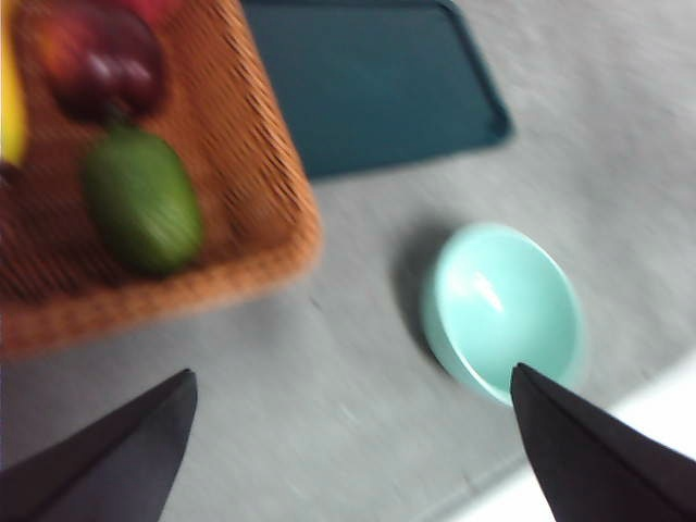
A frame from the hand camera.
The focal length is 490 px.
### How far away does the dark purple fruit located at [103, 71] sit from the point where this was shot?
10.3 inches

### Work out which of the spot at pixel [512, 152] and the spot at pixel [361, 256] is closer to the camera.
the spot at pixel [361, 256]

### What is the Euclidean distance between the avocado located at [145, 198] and the dark purple fruit located at [103, 71]?
3.0 inches

### From the camera, how far is the avocado located at [145, 198]?
9.7 inches

### When you look at this picture and think about how far things are from the camera, which would you say is nearer, the wicker basket located at [262, 163] or the spot at pixel [479, 483]?
the wicker basket located at [262, 163]

### Tell me the distance from the viewpoint to the spot at pixel [472, 439].
14.0 inches

